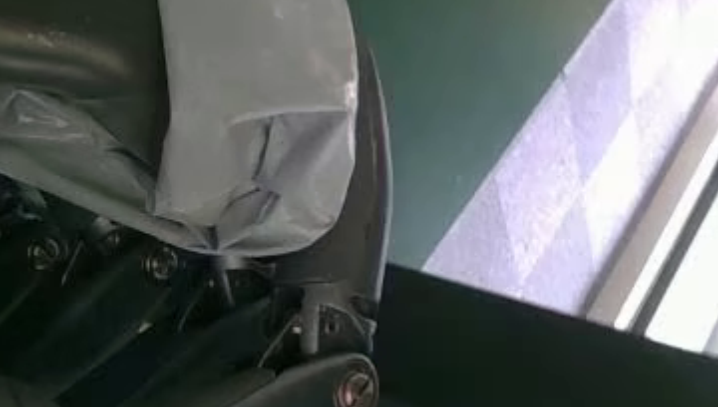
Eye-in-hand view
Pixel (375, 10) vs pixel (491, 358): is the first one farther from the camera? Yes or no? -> Yes.
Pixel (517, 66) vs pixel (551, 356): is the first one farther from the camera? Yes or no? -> Yes.
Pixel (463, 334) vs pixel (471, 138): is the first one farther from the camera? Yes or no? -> No.
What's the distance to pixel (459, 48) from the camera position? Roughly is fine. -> ~31 inches.
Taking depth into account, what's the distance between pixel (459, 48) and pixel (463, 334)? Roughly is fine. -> ~21 inches.
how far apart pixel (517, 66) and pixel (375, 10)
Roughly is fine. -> ~11 inches.
